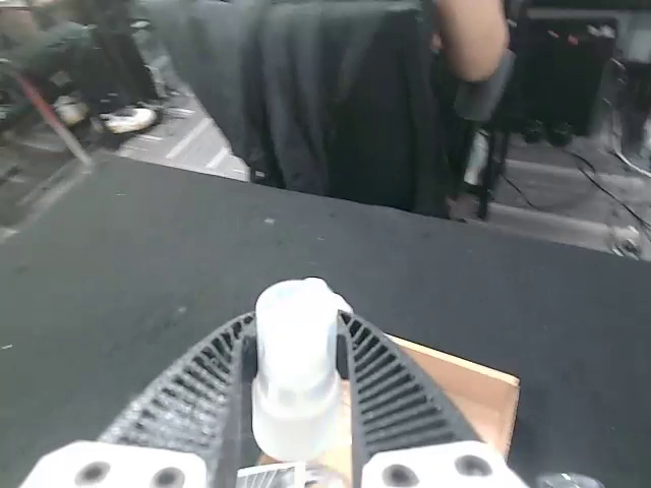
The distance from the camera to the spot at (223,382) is one hundred millimetres.
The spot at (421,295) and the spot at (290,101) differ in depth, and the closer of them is the spot at (421,295).
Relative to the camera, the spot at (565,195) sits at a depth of one thousand three hundred sixteen millimetres.
